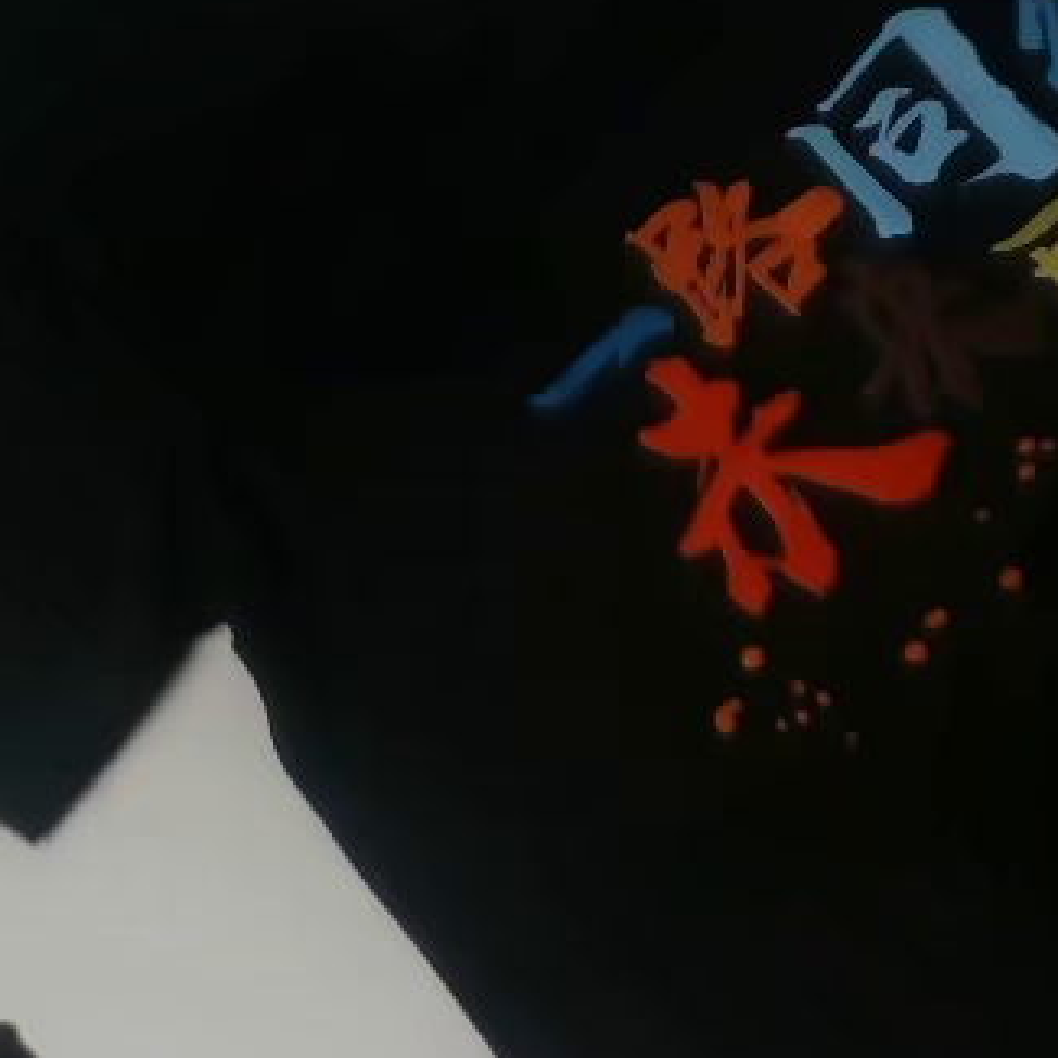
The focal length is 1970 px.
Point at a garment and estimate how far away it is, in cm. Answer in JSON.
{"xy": [815, 372], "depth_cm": 49.0}
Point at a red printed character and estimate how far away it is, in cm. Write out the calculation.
Position in the image: (704, 245)
Edge pixels: (680, 296), (826, 186)
Size in the image = sqrt((826 - 680)**2 + (296 - 186)**2) = 183 px
Actual size ~ 4.8 cm
Depth = focal length * actual size / size in the image = 1970 * 4.8 / 183 = 51.7 cm
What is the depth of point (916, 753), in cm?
45.4
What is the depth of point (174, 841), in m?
0.468
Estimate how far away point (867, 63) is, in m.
0.519
